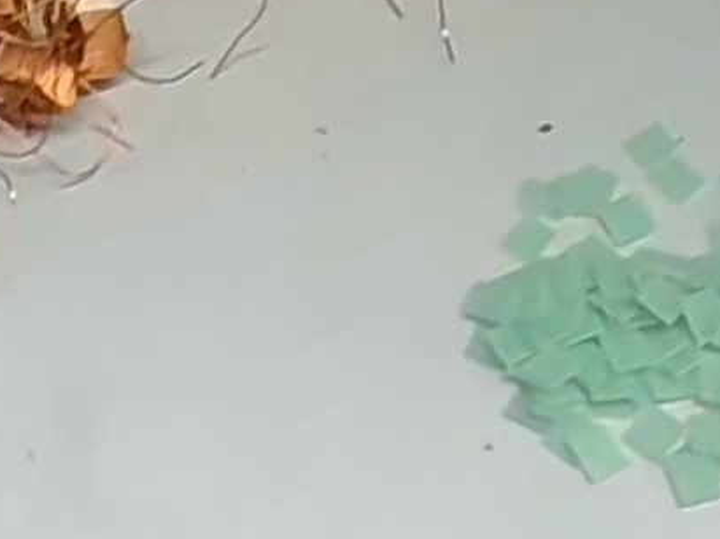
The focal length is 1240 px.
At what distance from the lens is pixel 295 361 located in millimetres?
313

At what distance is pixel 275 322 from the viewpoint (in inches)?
12.53

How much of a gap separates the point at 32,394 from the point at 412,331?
9.7 cm

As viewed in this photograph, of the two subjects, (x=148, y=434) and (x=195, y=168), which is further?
(x=195, y=168)

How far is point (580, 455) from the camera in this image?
0.300 meters

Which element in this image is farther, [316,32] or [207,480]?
[316,32]

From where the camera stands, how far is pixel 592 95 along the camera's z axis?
34.6cm

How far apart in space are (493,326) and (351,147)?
0.065 meters

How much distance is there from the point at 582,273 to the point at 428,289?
39mm

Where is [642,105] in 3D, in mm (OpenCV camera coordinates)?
(77, -45, 344)

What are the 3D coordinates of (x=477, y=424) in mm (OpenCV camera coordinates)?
(28, 37, 305)

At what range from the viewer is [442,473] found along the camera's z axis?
30.0 cm

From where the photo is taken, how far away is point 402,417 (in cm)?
30.5

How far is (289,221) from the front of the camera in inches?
13.03

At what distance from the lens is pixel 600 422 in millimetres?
303

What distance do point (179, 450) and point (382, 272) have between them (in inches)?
2.71

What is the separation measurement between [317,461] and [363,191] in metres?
0.075

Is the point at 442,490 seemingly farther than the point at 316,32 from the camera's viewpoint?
No

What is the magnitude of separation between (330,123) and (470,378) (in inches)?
3.27

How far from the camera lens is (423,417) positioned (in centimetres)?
30.5

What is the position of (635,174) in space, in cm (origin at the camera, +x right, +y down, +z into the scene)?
(7.3, -2.5, 33.3)
